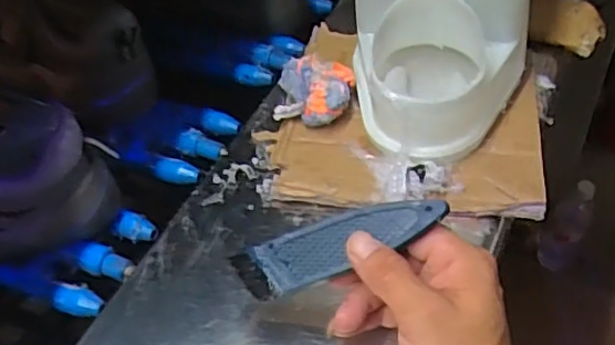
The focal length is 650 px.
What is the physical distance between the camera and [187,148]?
0.597 metres

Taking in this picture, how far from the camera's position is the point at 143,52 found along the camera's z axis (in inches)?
22.78

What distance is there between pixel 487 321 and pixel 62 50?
424mm

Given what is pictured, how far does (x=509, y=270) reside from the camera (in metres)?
1.133

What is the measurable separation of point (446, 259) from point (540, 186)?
151 mm

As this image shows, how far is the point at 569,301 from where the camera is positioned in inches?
45.49

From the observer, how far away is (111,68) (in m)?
0.549

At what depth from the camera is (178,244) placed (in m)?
0.477

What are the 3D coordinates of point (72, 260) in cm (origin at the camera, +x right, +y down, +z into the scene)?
(-18.6, 6.9, 51.6)

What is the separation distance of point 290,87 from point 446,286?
0.829ft

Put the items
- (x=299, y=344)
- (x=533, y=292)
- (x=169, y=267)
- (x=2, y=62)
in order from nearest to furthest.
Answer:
(x=299, y=344) → (x=169, y=267) → (x=2, y=62) → (x=533, y=292)

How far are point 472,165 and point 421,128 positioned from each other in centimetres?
5.3

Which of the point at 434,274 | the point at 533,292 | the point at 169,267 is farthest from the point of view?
the point at 533,292

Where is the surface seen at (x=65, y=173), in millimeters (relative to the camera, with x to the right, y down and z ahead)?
(-173, 0, 467)

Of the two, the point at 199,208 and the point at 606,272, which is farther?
the point at 606,272

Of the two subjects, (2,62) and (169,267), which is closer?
(169,267)

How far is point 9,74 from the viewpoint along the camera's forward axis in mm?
634

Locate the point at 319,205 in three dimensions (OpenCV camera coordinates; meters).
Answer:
(0.009, 0.025, 0.492)

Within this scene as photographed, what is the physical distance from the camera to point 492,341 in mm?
333

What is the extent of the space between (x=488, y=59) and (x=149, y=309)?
300mm

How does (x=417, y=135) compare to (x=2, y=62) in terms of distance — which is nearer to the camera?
(x=417, y=135)

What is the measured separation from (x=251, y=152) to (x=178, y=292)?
14.3 centimetres

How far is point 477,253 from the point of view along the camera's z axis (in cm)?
35.7
